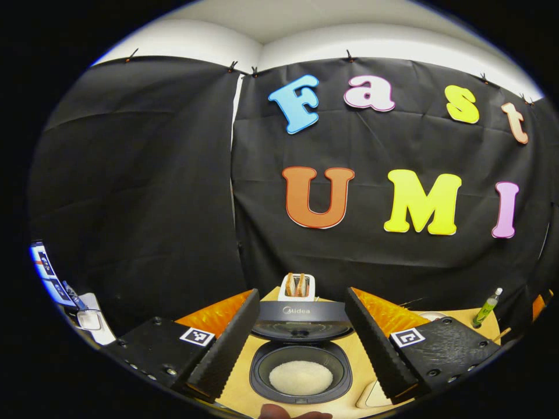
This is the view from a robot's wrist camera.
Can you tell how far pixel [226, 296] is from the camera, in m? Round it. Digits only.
0.91
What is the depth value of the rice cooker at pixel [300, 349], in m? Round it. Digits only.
0.32
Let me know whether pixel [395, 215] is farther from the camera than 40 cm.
Yep.
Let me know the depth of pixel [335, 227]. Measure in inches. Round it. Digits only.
30
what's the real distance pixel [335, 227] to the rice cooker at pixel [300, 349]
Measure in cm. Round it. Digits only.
56
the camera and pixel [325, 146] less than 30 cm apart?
Nope.
